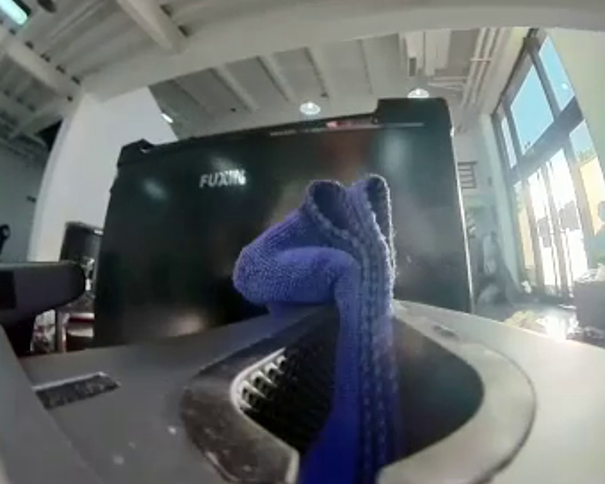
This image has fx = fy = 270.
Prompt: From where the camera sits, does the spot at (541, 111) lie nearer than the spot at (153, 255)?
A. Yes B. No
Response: B.

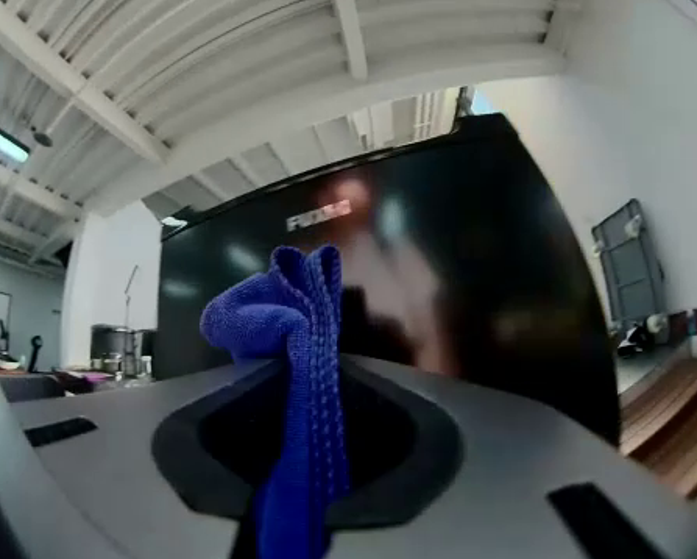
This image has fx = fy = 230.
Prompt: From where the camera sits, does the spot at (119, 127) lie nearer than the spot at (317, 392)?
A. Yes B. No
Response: B.

